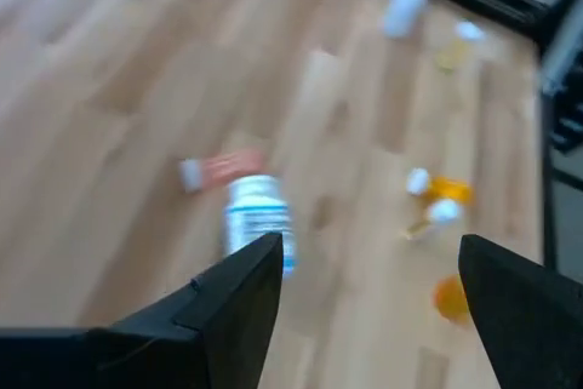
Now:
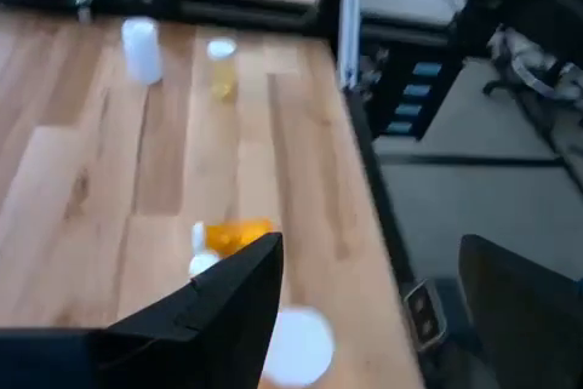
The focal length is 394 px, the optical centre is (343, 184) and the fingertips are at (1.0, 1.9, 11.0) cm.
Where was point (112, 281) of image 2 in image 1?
[354, 190]
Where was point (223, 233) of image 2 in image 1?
[431, 182]
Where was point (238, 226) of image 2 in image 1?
[443, 180]
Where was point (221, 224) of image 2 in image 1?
[432, 175]
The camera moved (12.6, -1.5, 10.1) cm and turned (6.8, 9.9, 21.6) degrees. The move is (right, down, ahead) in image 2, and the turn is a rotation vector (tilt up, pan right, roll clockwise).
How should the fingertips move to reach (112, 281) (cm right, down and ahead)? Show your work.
Match in image 1: (354, 190)
Lens distortion: small
Corrected for the turn = (354, 190) rotated by (-6.8, -9.9, -21.6) degrees = (297, 245)
Disparity in x = 297 - 112 = 185 px
Pixels from centre = 297 - 343 = -46 px
Depth = (focal length * move right - pixels from centre * move ahead) / disparity = (394 * 12.6 - (-46) * 10.1) / 185 = (4964.4 - (-464.6)) / 185 = 5429 / 185 = 29.3 cm
Right of the camera ≈ -17.4 cm
Down from the camera ≈ 7.3 cm
From the fingertips = (right, down, depth) - fingertips = (-17.4, 7.3, 29.3) - (1.0, 1.9, 11.0) = (-18.4, 5.4, 18.3) cm
Between the fingers? no
